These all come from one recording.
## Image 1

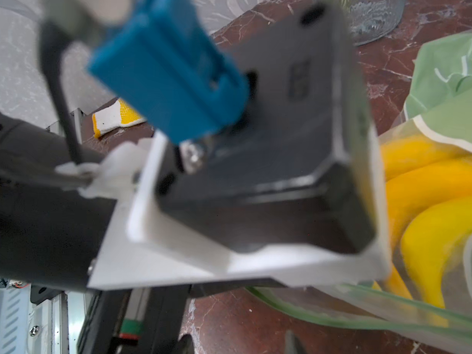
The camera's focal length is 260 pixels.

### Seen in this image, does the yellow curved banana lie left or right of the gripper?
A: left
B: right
B: right

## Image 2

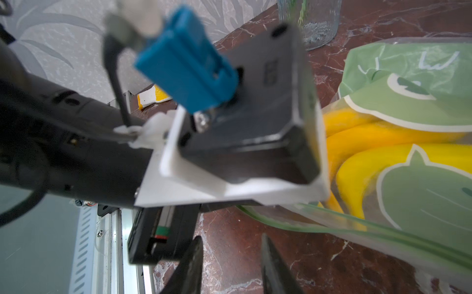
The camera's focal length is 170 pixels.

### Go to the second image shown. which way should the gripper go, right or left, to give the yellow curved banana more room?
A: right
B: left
B: left

